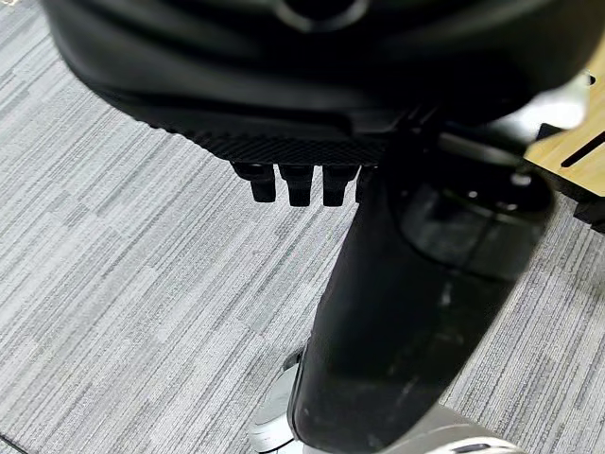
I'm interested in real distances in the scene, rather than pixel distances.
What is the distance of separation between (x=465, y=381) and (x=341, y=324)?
2.152ft

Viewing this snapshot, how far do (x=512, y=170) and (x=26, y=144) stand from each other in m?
1.205

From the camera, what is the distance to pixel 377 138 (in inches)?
2.51

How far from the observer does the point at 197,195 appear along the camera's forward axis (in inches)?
28.79

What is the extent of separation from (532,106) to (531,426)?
74.4 cm

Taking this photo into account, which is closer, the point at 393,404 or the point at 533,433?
the point at 393,404

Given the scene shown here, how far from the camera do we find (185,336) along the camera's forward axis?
0.631 m

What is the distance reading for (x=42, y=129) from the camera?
83.9 centimetres

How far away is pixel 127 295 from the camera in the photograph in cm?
66.4

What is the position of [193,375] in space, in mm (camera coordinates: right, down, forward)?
(-262, 284, 607)

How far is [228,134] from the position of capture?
0.222ft

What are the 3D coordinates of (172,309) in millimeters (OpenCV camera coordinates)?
(-328, 158, 649)

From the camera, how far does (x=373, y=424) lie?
78 mm

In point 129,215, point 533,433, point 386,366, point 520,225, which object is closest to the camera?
point 520,225

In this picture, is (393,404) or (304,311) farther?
(304,311)

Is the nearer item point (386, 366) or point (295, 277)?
point (386, 366)

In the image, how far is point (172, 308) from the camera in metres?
0.650

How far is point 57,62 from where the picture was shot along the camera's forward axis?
932 millimetres

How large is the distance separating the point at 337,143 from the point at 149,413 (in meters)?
0.731

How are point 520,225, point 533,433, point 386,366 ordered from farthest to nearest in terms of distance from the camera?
point 533,433 → point 386,366 → point 520,225

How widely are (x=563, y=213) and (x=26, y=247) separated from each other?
1313 mm

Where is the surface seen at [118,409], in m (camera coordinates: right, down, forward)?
(-0.411, 0.349, 0.592)

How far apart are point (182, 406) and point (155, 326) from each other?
17.7cm
